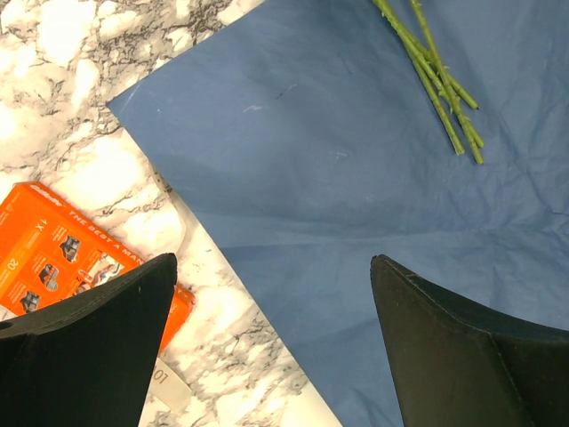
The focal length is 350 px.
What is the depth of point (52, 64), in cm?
28.8
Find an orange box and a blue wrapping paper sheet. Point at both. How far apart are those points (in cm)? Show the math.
Orange box: at (56, 255), depth: about 29.2 cm
Blue wrapping paper sheet: at (293, 128), depth: about 30.1 cm
Offset across the image: about 22.9 cm
Depth offset = 30.1 - 29.2 = 0.9 cm
Total distance = sqrt(offset across the image^2 + depth offset^2) = sqrt(22.9^2 + 0.9^2) = 22.9 cm
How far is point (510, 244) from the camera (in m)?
0.326
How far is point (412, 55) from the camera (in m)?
0.288
